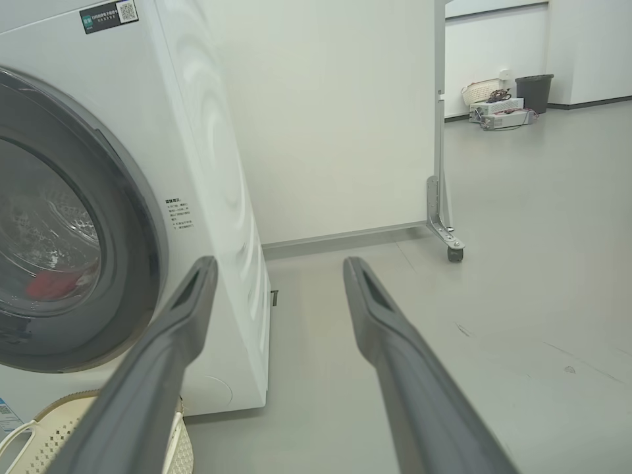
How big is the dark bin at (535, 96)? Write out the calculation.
Real size ≈ 28.3 cm
Endpoints: (534, 75), (537, 115)
Size in pixels = √((537 − 534)² + (115 − 75)²) = 40 px
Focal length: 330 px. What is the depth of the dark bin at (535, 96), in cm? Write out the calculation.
Distance from the camera = focal length × real size / size in pixels = 330 × 28.3 / 40 = 233.5 cm
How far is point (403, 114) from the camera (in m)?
0.922
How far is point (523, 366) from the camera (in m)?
0.639
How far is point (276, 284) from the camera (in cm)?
107.2
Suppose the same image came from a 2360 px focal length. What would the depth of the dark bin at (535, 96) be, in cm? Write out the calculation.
Distance from the camera = focal length × real size / size in pixels = 2360 × 28.3 / 40 = 1669.7 cm
